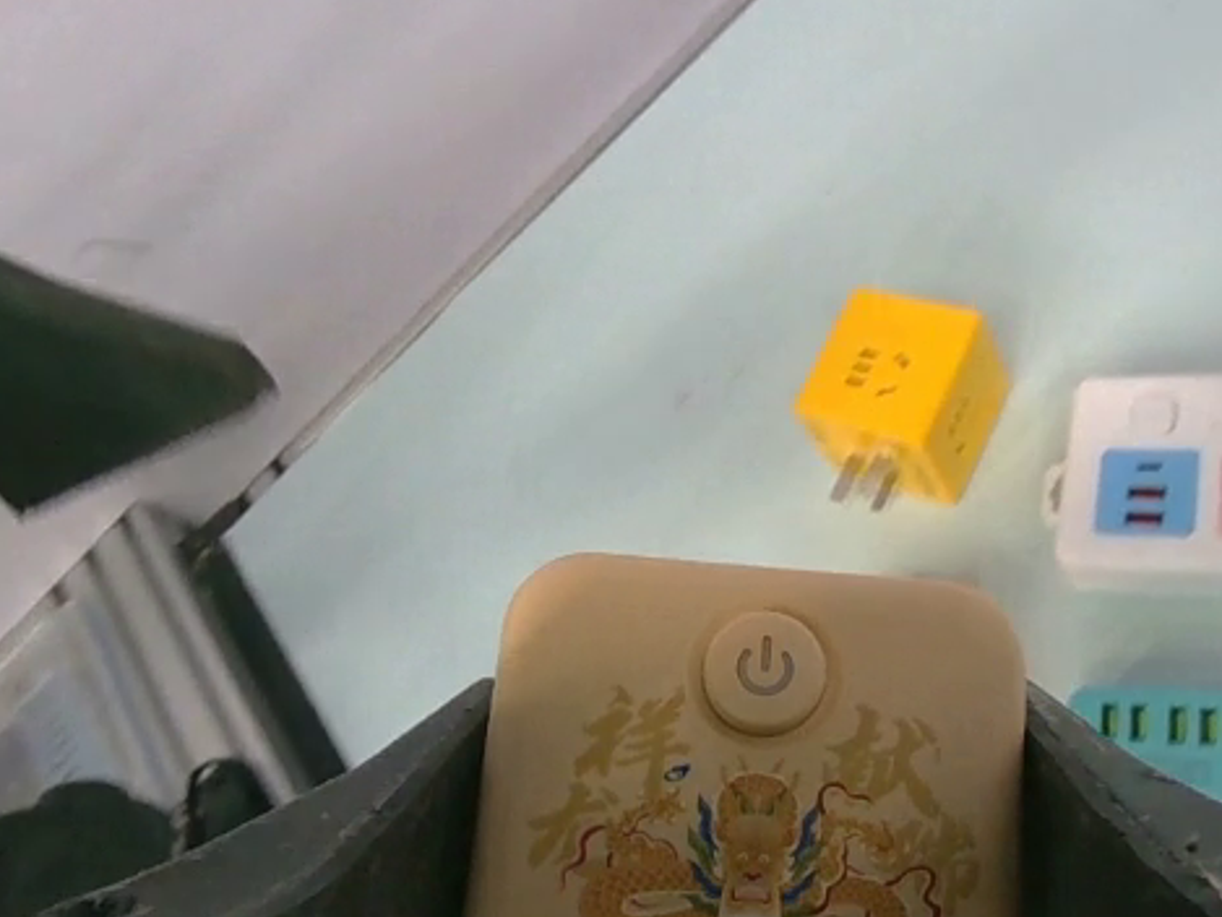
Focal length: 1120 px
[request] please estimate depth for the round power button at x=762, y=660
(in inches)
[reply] Roughly 4.5 in.
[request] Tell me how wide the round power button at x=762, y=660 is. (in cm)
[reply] Roughly 1.2 cm.
